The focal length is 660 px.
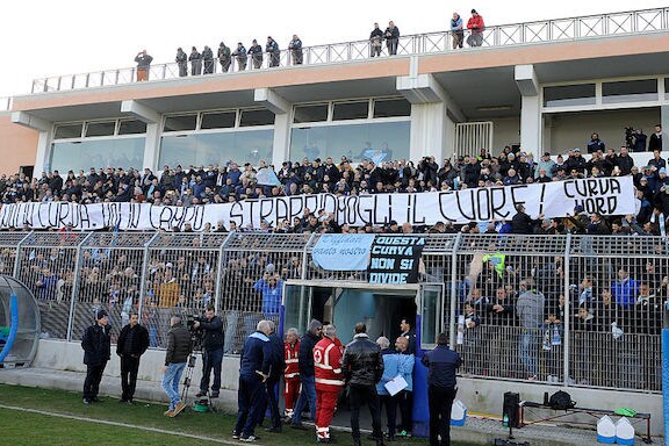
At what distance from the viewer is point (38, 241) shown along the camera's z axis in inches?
648

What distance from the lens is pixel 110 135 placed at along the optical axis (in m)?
29.1

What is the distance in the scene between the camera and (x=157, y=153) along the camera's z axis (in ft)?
90.8

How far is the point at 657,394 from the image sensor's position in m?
10.6

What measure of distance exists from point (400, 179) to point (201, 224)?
580 cm

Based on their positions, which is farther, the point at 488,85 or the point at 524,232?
the point at 488,85

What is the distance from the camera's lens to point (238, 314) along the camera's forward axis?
13.7 m

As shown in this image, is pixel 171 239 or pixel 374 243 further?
pixel 171 239

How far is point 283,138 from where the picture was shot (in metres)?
25.2

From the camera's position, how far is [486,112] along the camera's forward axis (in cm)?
2473

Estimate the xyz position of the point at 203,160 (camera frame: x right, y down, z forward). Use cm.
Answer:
(-528, -251, 2674)

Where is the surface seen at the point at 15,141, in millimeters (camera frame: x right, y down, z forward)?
(-15047, -3863, 31213)

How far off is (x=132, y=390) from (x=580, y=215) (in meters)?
9.89

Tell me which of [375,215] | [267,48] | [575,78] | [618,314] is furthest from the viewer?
[267,48]

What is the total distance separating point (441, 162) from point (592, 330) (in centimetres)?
1220

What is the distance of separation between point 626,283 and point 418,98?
12972 mm

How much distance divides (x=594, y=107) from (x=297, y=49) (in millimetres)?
10483

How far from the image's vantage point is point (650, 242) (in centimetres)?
1095

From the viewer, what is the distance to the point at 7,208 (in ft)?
74.9

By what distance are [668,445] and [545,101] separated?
14770 mm

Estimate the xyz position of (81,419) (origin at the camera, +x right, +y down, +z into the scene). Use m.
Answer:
(-4.02, 3.13, 10.48)

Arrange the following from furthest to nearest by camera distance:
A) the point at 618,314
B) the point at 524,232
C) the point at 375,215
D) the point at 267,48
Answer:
1. the point at 267,48
2. the point at 375,215
3. the point at 524,232
4. the point at 618,314

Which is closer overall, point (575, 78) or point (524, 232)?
point (524, 232)
